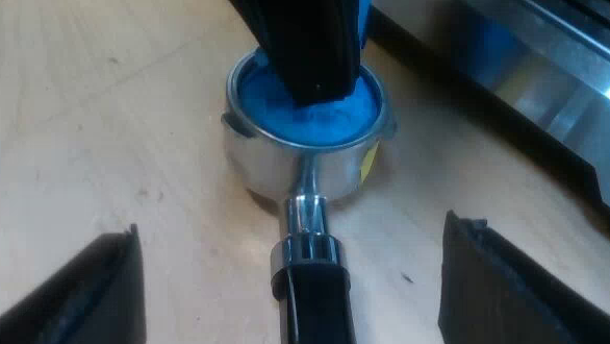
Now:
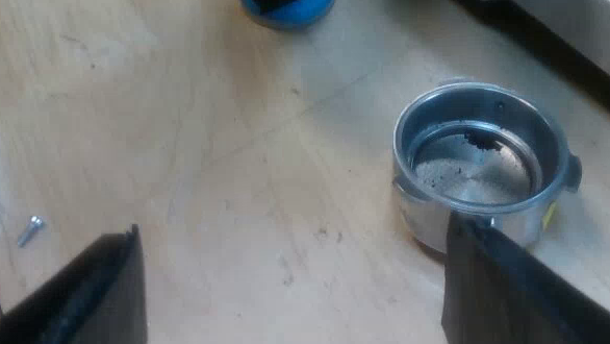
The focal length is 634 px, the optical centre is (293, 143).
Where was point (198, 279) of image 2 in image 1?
[2, 251]
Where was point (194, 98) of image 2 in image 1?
[0, 69]
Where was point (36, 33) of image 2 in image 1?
out of view
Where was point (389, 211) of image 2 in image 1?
[213, 169]
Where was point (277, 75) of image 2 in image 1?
[94, 45]
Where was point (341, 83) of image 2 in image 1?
[163, 52]
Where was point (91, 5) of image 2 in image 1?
out of view
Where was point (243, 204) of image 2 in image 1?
[55, 172]
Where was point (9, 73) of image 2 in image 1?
out of view
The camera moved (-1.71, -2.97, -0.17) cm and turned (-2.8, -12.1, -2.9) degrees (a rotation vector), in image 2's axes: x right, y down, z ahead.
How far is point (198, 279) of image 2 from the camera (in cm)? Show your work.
In image 1: (2, 251)
Lens distortion: small
With the camera's turn undone = (2, 251) rotated by (2.8, 12.1, 2.9) degrees = (149, 202)
Parallax in y = 202 − 279 = -77 px
Pixels from centre = 202 − 143 = 59 px
Depth = (focal length × move down − pixels from centre × move ahead) ÷ parallax = (634 × (-2.97) − 59 × (-0.17)) ÷ (-77) = (-1882.98 − (-10.03)) ÷ (-77) = -1872.95 ÷ (-77) = 24.3 cm
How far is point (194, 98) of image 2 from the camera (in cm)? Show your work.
In image 1: (0, 69)
Lens distortion: small
With the camera's turn undone = (0, 69) rotated by (2.8, 12.1, 2.9) degrees = (153, 33)
Parallax in y = 33 − 98 = -65 px
Pixels from centre = 33 − 143 = -110 px
Depth = (focal length × move down − pixels from centre × move ahead) ÷ parallax = (634 × (-2.97) − (-110) × (-0.17)) ÷ (-65) = (-1882.98 − 18.7) ÷ (-65) = -1901.68 ÷ (-65) = 29.3 cm
